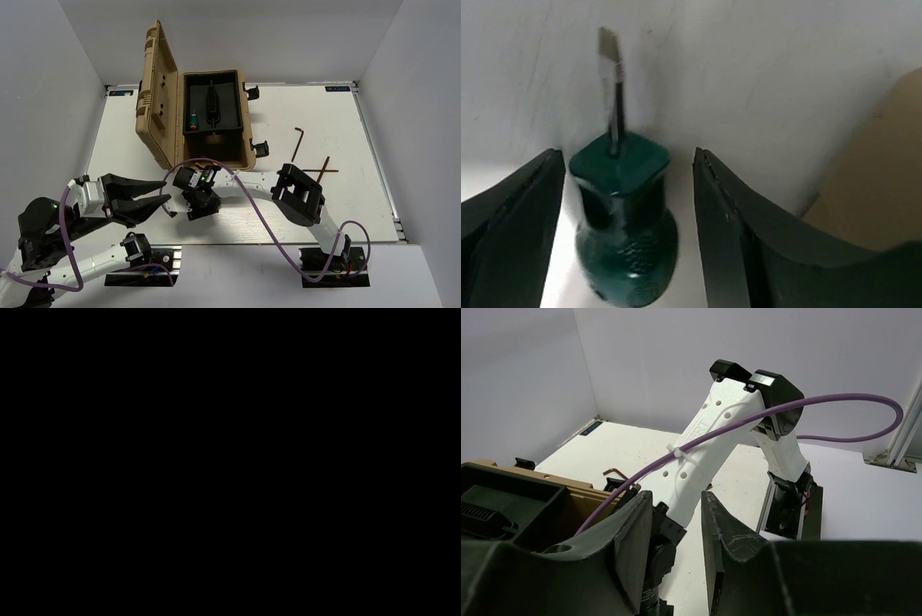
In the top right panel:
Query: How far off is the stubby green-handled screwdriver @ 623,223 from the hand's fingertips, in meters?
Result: Around 0.026 m
